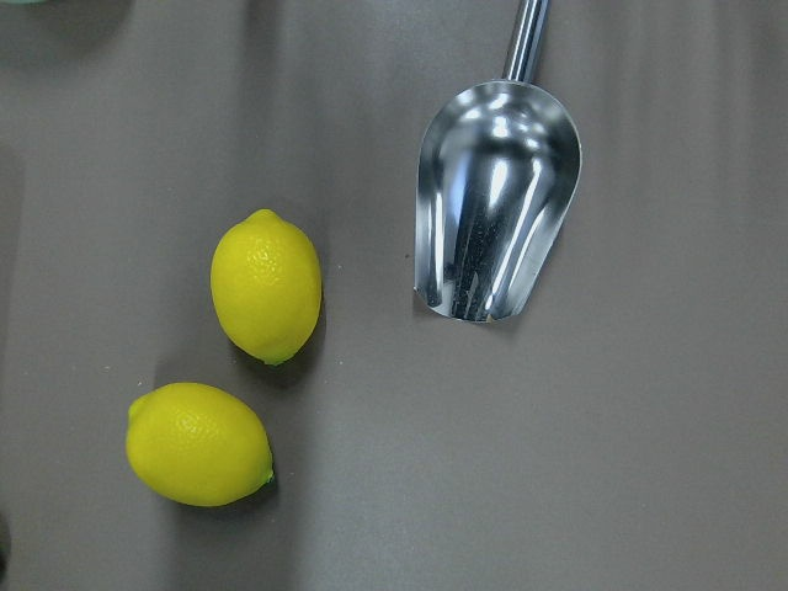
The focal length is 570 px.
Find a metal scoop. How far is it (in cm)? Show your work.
Position in the image: (499, 160)
Opposite edges: (419, 154), (580, 165)
Size in pixels = √((580 - 419)² + (165 - 154)²) = 161 px
Physical size ≈ 9.7 cm
Depth = focal length × physical size / size in pixels = 570 × 9.7 / 161 = 34.3 cm
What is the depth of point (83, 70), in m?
0.386
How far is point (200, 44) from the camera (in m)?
0.386
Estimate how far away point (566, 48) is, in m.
0.383
